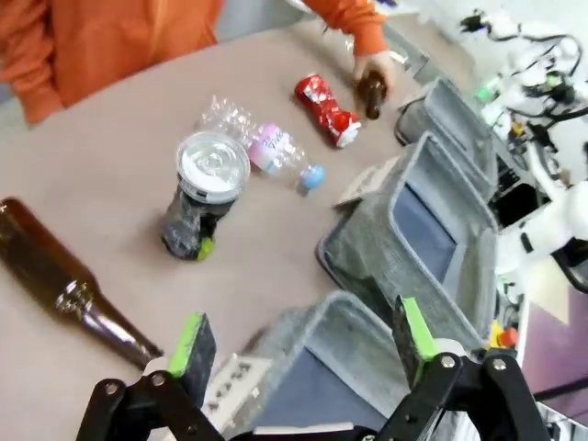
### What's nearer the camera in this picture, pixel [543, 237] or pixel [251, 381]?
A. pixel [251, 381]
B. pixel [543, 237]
A. pixel [251, 381]

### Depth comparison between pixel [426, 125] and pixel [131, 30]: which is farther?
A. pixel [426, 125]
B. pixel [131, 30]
A. pixel [426, 125]

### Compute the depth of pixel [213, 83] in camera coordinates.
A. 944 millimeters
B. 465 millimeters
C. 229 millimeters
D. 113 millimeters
B. 465 millimeters

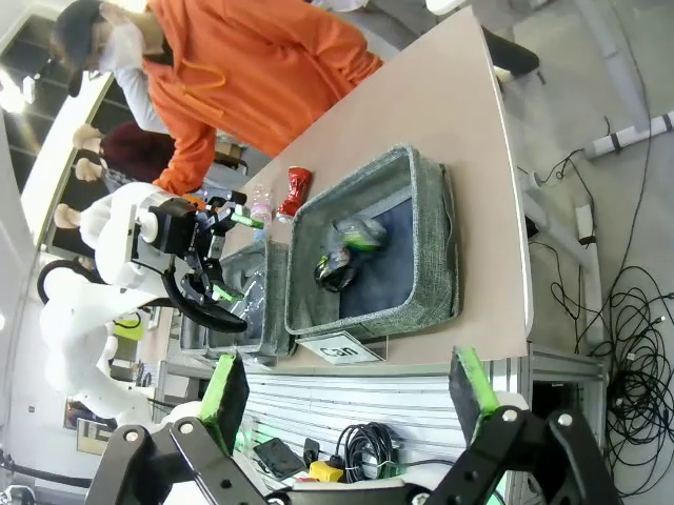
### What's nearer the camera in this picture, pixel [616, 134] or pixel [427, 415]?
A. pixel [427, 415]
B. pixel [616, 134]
A. pixel [427, 415]

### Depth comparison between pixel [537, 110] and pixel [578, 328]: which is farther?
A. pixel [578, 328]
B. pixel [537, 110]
B. pixel [537, 110]

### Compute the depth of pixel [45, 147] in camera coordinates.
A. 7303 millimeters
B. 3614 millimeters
B. 3614 millimeters

